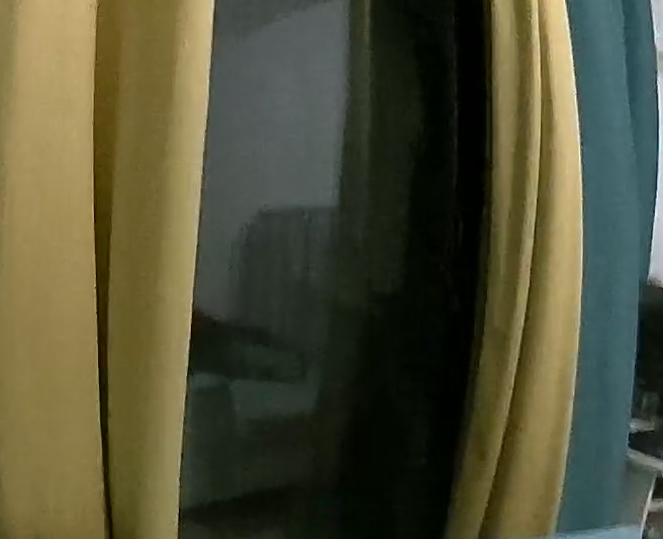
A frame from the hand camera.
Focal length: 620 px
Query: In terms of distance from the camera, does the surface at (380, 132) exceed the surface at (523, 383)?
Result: yes
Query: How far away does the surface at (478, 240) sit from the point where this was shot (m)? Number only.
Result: 1.20
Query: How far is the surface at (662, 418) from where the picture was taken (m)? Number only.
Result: 1.51
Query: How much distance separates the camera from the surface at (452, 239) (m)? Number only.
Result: 1.25
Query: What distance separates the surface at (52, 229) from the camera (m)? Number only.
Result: 0.59
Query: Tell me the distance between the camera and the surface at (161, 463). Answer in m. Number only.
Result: 0.62
